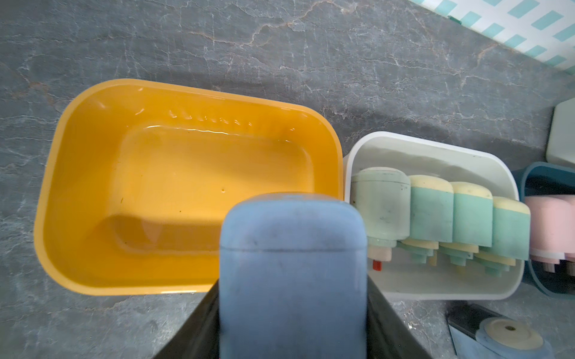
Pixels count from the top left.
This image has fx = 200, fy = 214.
1. whats closer to the camera the empty yellow box at column 62, row 217 or the white box at column 403, row 139
Answer in a sentence.
It's the empty yellow box.
2. whats closer to the camera the point at column 205, row 104 or the blue pencil sharpener at column 293, row 249
Answer in a sentence.
It's the blue pencil sharpener at column 293, row 249.
3. whats closer to the camera the point at column 97, row 140 or the point at column 511, row 278
Answer in a sentence.
It's the point at column 97, row 140.
4. whats closer to the camera the point at column 414, row 66 or the point at column 224, row 284
Answer in a sentence.
It's the point at column 224, row 284.
5. whats closer to the camera the point at column 163, row 106 or the point at column 201, row 169
Answer in a sentence.
It's the point at column 163, row 106.
6. How far is the empty yellow box at column 62, row 217 away from the point at column 511, row 278? Tell me briefly.
Roughly 0.464 m in a straight line.
